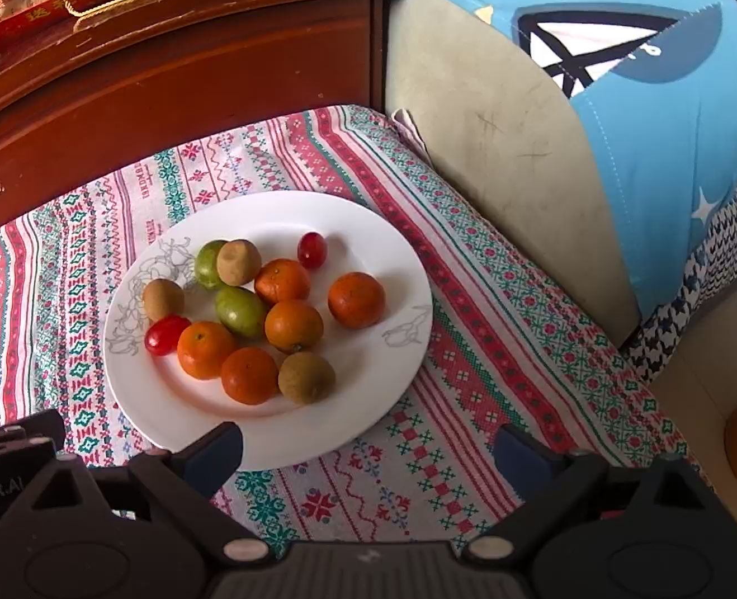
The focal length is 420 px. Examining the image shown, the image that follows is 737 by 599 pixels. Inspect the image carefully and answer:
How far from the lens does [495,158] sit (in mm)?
302

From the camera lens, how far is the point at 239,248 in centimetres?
22.2

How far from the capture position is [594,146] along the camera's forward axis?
0.21 metres

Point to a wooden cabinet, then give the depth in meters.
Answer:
(179, 78), 0.283 meters

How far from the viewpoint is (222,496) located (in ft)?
0.59

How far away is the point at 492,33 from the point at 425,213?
146 millimetres

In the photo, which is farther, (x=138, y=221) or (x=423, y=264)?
(x=138, y=221)

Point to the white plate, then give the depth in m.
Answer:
[319, 435], 0.193 m

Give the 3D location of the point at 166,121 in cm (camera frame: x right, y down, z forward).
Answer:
(-17.4, -15.7, 30.6)

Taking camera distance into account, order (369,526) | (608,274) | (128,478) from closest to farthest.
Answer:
(128,478), (369,526), (608,274)

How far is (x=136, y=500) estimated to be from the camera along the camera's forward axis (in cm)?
7.4

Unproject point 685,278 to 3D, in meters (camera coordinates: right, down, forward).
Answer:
(0.250, -0.022, 0.259)

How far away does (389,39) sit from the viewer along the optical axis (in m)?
0.36

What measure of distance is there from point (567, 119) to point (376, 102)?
0.24 meters

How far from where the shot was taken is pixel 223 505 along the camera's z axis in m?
0.18

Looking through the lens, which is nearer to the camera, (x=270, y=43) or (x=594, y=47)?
(x=594, y=47)

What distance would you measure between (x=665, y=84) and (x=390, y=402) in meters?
0.22

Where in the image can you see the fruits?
[258,318]

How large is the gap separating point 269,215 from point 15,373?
228 mm

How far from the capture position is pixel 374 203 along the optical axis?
31.4cm
